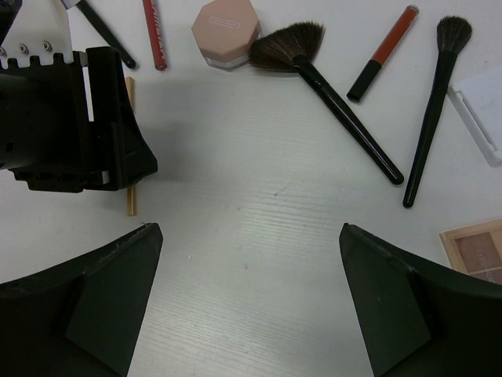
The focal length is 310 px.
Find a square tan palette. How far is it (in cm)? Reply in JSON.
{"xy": [478, 251], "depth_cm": 23.3}
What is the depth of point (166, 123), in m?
0.315
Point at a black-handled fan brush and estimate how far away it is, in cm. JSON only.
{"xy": [345, 115], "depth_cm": 26.8}
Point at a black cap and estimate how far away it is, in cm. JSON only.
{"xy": [364, 81], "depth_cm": 27.2}
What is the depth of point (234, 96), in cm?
30.6
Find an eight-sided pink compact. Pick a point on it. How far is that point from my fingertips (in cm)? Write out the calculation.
Where the fingertips would meet: at (248, 230), depth ≈ 14.9 cm
Eight-sided pink compact: at (226, 32), depth ≈ 29.1 cm
Ahead = object depth - fingertip depth = 29.1 - 14.9 = 14.2 cm
Right of the fingertips ≈ -2.1 cm
Down from the fingertips ≈ -16.7 cm
Straight-line distance = √(ahead² + right² + down²) = √(14.2² + (-2.1)² + (-16.7)²) = 22.0 cm
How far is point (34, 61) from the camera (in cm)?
18.9
